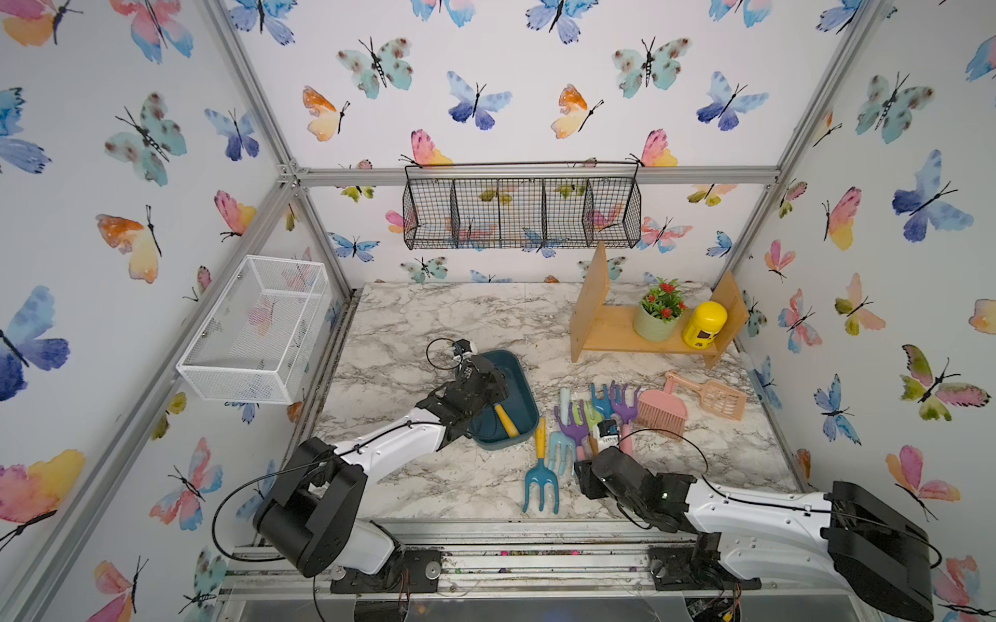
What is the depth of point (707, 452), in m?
0.908
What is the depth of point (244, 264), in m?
0.732
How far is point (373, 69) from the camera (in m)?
0.802
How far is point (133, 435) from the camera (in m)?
0.515
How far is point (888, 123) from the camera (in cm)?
69.7
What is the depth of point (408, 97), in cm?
84.1
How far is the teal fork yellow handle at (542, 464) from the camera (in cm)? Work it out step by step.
True size: about 19.9 cm
Edge pixels: (542, 417), (542, 510)
Apparent size = 510 - 417 = 93 px
Focal length: about 390 px
Depth = focal length * true size / apparent size = 390 * 19.9 / 93 = 83.5 cm
